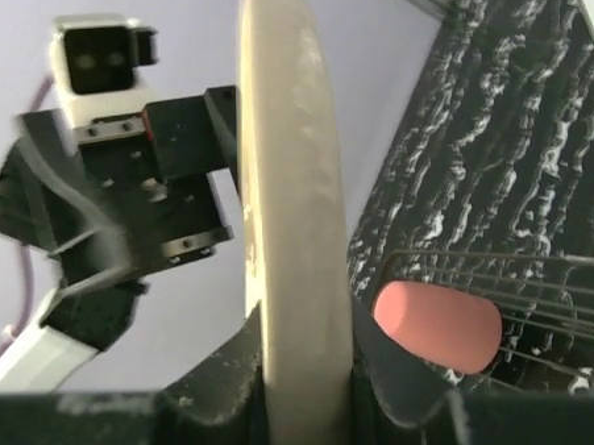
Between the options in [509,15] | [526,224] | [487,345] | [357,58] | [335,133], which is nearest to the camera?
[335,133]

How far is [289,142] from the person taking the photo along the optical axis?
0.089 meters

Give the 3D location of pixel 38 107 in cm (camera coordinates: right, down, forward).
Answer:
(-37.9, -16.9, 77.3)

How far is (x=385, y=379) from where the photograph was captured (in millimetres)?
80

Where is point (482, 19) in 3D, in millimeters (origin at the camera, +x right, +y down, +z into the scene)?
(289, -316, 790)

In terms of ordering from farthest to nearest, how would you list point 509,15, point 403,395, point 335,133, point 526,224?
point 509,15 → point 526,224 → point 335,133 → point 403,395

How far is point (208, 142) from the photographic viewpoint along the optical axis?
327 millimetres

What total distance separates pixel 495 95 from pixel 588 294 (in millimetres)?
338

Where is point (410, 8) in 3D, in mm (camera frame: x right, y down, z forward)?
(203, -382, 916)

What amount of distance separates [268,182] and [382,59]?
889mm

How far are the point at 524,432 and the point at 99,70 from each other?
332mm

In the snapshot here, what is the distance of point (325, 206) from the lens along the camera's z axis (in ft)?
0.286

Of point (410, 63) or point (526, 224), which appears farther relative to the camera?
point (410, 63)

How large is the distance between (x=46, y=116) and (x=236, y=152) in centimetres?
10.2

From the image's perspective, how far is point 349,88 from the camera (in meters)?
0.904

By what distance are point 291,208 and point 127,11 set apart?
2.669ft

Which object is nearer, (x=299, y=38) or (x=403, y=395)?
(x=403, y=395)

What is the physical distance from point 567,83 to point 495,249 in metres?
0.204

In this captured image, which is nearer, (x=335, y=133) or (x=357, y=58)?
(x=335, y=133)

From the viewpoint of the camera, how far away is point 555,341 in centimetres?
45.5

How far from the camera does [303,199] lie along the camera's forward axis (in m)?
0.086

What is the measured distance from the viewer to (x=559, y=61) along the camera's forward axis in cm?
59.3

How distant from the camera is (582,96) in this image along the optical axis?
53.7 centimetres
